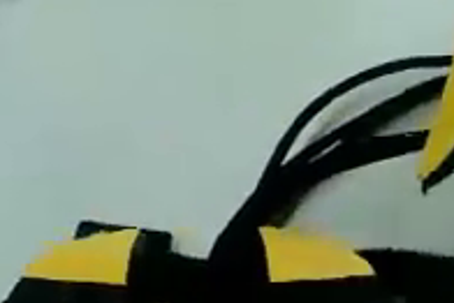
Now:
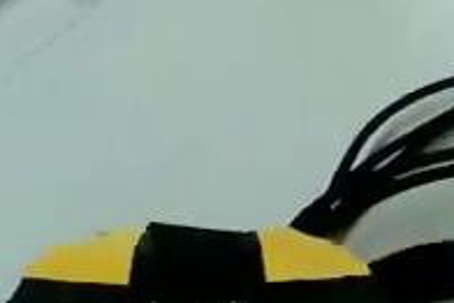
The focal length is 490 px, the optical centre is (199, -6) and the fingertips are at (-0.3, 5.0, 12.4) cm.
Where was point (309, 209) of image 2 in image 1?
[244, 208]
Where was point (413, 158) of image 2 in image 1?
[349, 152]
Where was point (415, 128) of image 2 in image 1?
[351, 119]
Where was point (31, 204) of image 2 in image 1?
out of view
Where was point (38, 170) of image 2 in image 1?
out of view
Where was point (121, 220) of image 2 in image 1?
[56, 219]
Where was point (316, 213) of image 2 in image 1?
[250, 213]
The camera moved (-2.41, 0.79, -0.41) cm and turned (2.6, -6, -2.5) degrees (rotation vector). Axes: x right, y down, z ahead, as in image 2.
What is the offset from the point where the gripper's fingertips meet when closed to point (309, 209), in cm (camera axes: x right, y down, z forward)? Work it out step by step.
Same point in image 1: (244, 208)
Lens distortion: too large to triangulate
Depth ≈ 16.3 cm
Right of the camera ≈ 4.0 cm
Down from the camera ≈ 7.8 cm
Offset = (right, down, depth) - fingertips = (4.0, 7.8, 16.3) - (-0.3, 5.0, 12.4) = (4.3, 2.8, 3.9) cm
Would the fingertips close on that exact spot? no
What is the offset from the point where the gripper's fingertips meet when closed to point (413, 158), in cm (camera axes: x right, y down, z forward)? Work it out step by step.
Same point in image 1: (349, 152)
Lens distortion: too large to triangulate
Depth ≈ 16.6 cm
Right of the camera ≈ 8.1 cm
Down from the camera ≈ 6.2 cm
Offset = (right, down, depth) - fingertips = (8.1, 6.2, 16.6) - (-0.3, 5.0, 12.4) = (8.4, 1.2, 4.2) cm
Would the fingertips close on that exact spot? no
